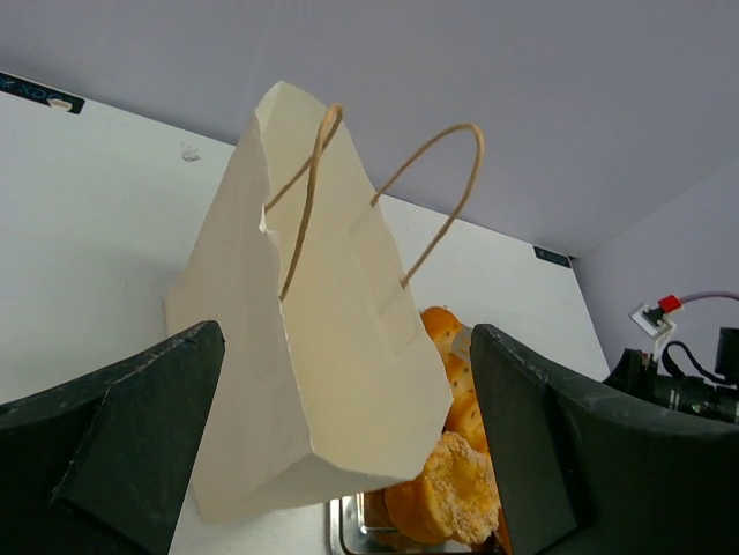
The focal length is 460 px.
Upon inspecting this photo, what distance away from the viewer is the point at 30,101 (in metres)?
0.605

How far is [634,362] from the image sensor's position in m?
0.499

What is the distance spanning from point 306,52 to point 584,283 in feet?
2.606

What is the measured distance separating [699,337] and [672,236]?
8.00 inches

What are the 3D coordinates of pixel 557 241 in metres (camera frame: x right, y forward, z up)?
(0.437, 1.004, 0.090)

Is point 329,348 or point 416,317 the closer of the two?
point 416,317

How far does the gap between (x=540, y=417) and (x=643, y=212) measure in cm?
101.5

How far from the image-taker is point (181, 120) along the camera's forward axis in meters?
0.704

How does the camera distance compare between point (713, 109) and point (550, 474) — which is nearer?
point (550, 474)

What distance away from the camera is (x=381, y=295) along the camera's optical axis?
0.349 meters

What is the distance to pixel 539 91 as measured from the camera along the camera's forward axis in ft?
2.252

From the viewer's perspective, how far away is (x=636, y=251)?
3.099 ft

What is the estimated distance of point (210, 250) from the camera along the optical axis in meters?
0.414

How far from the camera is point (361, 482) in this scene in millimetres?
257

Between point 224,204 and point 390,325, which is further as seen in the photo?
point 224,204

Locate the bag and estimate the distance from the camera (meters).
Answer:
(335, 347), 0.388 meters

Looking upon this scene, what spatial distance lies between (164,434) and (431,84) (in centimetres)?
67.0

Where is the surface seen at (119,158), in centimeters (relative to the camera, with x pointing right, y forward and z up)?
(-33.4, 62.2, 17.0)
